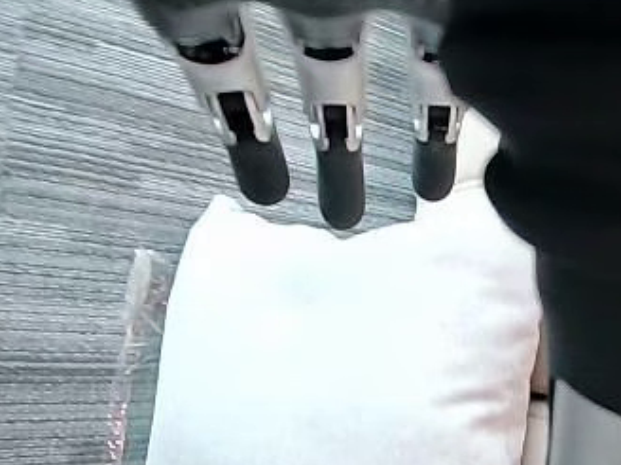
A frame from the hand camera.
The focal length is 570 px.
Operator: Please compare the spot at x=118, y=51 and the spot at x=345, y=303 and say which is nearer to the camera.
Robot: the spot at x=345, y=303
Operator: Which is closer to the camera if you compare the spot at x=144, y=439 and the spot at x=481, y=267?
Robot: the spot at x=481, y=267
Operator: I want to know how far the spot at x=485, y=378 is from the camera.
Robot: 33.0 cm
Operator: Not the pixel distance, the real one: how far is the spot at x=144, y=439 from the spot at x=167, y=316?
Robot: 12.3 cm
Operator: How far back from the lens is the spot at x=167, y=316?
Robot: 56.4 cm
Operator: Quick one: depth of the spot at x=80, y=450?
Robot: 55.6 cm
